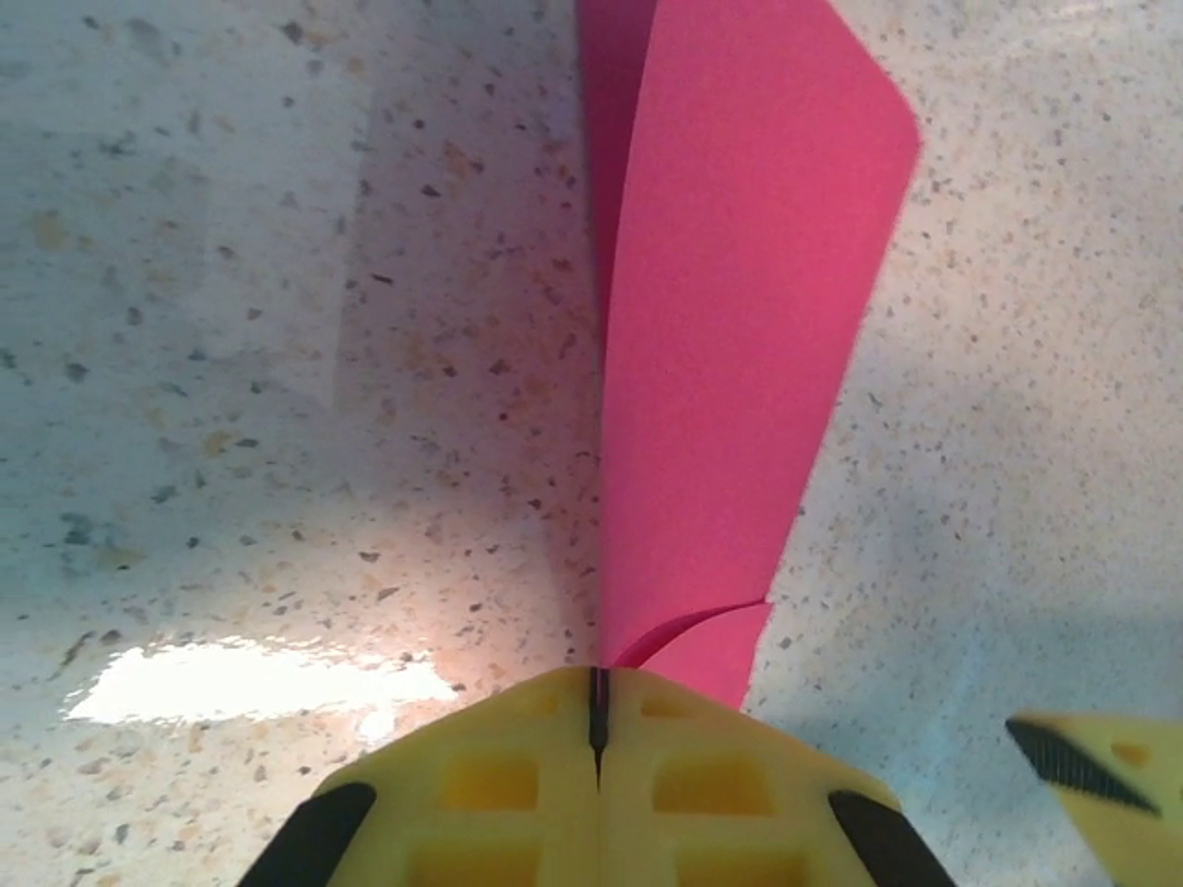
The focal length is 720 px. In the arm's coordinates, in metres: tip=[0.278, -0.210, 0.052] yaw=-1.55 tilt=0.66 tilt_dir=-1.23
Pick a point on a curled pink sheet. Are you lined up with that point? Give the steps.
Curled pink sheet: pixel (753, 143)
Where the gripper would land if lowered vertically: (458, 582)
Offset right in the picture ~ 0.064 m
Offset up in the picture ~ 0.076 m
Picture right, in the arm's axes = (cos(yaw), sin(yaw)) = (cos(-1.55), sin(-1.55)) = (0.021, -1.000)
Picture up, in the arm's axes = (-sin(yaw), cos(yaw)) = (1.000, 0.021)
Move = offset right * picture right + offset up * picture up = 0.064 * (0.021, -1.000) + 0.076 * (1.000, 0.021) = (0.077, -0.062) m
Goal = tip + move = (0.278, -0.210) + (0.077, -0.062) = (0.355, -0.272) m
Distance to move = sqrt(0.077**2 + (-0.062)**2) = 0.099 m
Lined up (within 0.02 m)? 0.099 >= 0.02, so no
